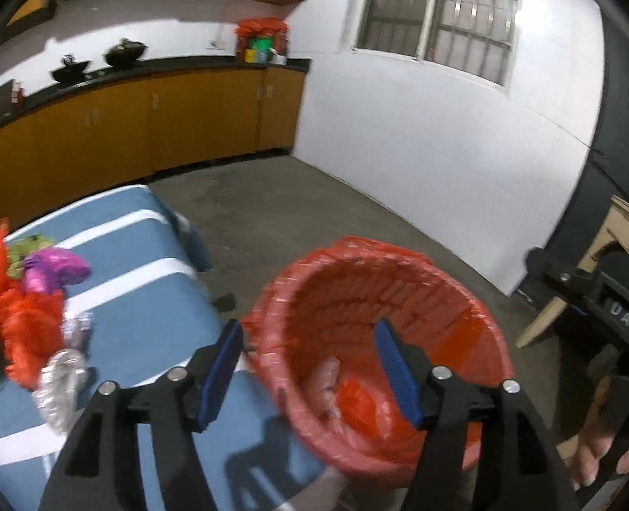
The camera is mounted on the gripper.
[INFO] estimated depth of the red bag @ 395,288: 34 cm
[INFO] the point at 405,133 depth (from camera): 127 cm
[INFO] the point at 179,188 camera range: 135 cm
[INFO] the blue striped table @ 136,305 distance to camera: 20 cm
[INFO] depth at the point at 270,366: 18 cm
